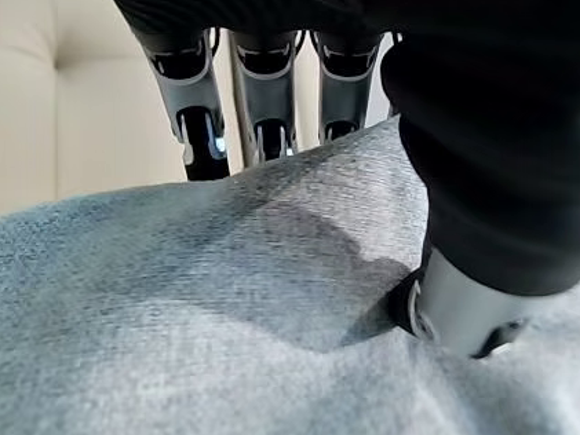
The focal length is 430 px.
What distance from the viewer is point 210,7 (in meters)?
0.10

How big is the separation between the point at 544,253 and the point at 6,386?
10.8 cm

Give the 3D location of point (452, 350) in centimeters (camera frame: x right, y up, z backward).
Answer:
(3.7, -3.0, -9.4)

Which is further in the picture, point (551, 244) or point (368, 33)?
point (368, 33)

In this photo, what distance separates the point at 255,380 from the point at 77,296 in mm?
45

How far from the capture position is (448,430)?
10.0cm

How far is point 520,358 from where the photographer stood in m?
0.11

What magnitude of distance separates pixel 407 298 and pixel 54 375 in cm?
8.1

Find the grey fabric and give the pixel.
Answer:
(159, 366)

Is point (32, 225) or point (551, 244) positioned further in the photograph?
point (32, 225)

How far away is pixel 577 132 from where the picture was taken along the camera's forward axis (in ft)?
0.15

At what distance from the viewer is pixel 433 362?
0.11m

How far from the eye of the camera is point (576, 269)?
0.06m

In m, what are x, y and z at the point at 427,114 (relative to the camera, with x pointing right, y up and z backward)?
(0.020, 0.015, -0.061)

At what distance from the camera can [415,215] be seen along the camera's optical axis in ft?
0.36

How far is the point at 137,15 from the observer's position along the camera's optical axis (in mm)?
102

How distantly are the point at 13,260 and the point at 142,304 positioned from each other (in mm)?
34

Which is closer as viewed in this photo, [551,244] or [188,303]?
[551,244]
